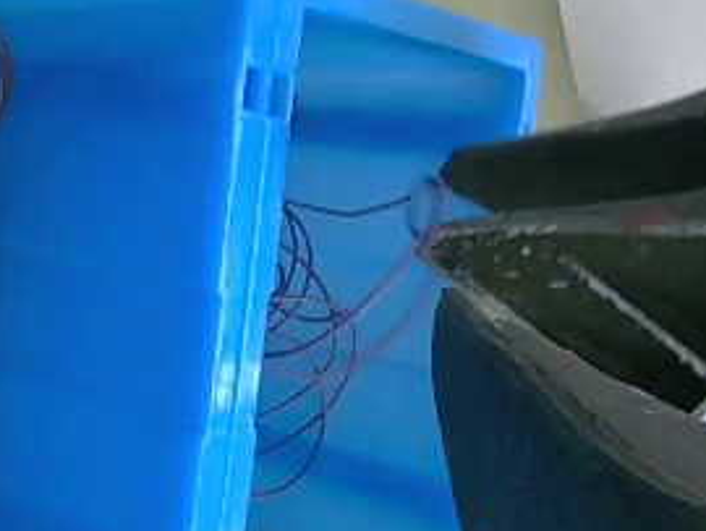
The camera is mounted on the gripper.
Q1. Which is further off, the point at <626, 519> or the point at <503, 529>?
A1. The point at <503, 529>.

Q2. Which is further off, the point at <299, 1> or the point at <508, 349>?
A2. The point at <299, 1>.

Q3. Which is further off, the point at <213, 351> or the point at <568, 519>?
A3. The point at <213, 351>.

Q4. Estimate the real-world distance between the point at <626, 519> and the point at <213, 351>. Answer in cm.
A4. 17.7 centimeters.

